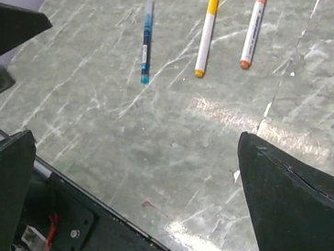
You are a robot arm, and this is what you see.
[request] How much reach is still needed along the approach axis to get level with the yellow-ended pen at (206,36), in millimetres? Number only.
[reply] 306
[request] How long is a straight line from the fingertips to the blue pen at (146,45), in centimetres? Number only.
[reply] 41.8
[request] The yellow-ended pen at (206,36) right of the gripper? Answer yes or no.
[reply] Yes.
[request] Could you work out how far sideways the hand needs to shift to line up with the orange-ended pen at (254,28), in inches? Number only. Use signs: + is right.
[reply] 5.6
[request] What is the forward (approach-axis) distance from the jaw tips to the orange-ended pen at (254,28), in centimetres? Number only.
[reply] 28.9
